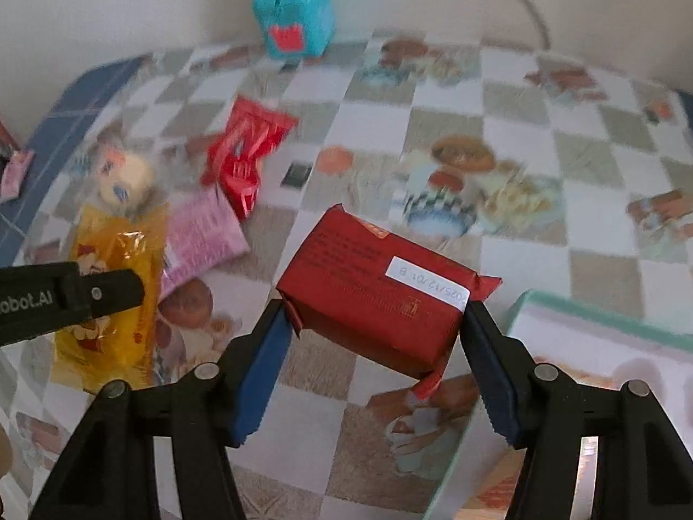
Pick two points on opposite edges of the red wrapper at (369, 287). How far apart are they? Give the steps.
Physical span: about 5.8 cm
Opposite edges: (299, 248), (456, 336)
Span in pixels = sqrt((456 - 299)^2 + (336 - 248)^2) = 180 px
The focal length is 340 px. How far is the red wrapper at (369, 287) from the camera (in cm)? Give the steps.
Distance from the camera = focal length * physical span / span in pixels = 340 * 5.8 / 180 = 11.0 cm
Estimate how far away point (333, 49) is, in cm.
36.9
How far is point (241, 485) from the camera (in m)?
0.142
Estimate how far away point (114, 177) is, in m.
0.231
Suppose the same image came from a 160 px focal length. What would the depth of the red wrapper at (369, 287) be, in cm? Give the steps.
Distance from the camera = focal length * physical span / span in pixels = 160 * 5.8 / 180 = 5.2 cm
